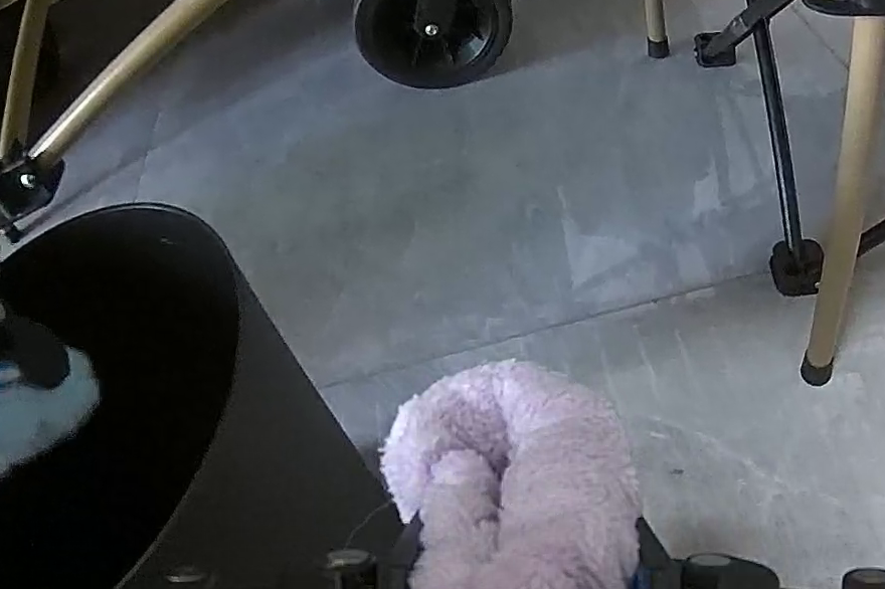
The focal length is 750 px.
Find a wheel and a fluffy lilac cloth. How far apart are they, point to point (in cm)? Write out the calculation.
Wheel: at (457, 58), depth ~ 75.1 cm
Fluffy lilac cloth: at (513, 461), depth ~ 13.1 cm
Gap in the image plane ~ 33.8 cm
Depth gap = 75.1 - 13.1 = 62.0 cm
Straight-line distance = sqrt(gap in the image plane**2 + depth gap**2) = sqrt(33.8**2 + 62.0**2) = 70.6 cm
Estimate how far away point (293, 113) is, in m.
0.811
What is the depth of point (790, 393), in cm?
51.3
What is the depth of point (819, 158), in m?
0.642
